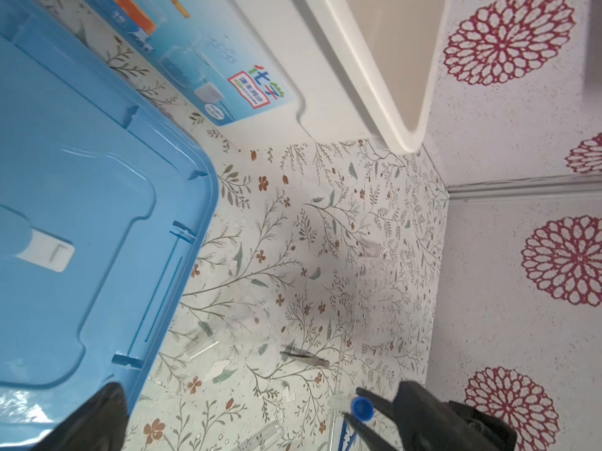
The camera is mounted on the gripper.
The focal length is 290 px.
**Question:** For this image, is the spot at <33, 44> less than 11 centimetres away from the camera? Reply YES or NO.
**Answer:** NO

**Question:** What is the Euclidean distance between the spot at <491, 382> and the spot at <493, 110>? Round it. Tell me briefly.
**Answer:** Roughly 61 centimetres.

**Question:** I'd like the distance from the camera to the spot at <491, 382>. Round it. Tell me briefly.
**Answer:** Around 77 centimetres.

